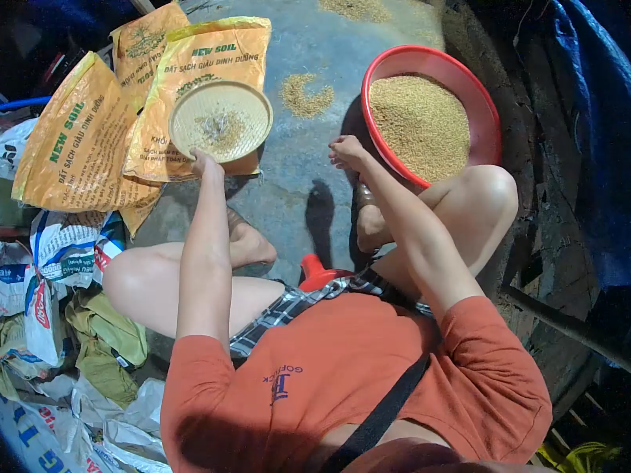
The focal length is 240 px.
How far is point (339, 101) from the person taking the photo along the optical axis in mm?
647

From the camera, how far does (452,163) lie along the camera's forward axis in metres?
0.648

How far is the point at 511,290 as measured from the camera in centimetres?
70.0

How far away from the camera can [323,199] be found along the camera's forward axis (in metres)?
0.667

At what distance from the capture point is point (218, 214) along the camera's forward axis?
0.390 meters

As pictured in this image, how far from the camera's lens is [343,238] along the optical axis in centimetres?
67.1

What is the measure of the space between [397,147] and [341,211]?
239mm

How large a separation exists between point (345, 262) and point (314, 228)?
0.129m

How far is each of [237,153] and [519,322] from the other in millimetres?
1154

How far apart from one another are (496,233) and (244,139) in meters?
0.559

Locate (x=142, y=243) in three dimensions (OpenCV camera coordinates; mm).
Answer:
(-565, 23, 648)

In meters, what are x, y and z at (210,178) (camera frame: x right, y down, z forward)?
(-0.204, -0.113, 0.430)

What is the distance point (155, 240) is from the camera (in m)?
0.665

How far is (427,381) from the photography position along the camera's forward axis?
180 mm

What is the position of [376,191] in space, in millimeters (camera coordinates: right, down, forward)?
(98, -72, 379)

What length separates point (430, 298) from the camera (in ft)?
0.841
